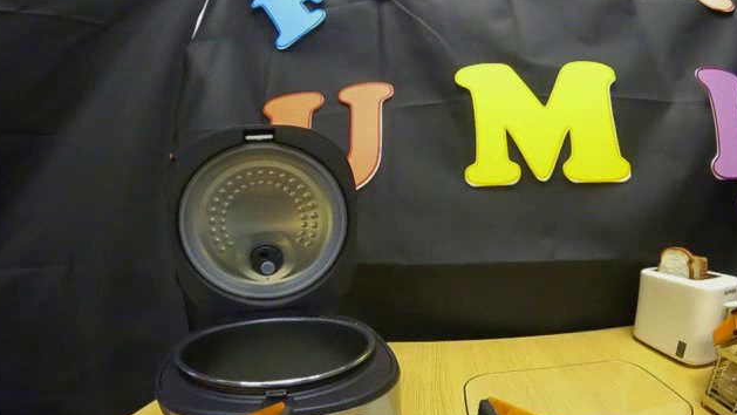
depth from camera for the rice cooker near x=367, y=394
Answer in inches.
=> 8.6
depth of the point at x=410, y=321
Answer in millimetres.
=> 694
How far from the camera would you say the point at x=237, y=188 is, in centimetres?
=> 37.8
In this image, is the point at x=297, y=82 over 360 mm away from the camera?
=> Yes
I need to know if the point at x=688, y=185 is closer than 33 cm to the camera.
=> No
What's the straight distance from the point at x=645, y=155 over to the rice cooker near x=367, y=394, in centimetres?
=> 65.4
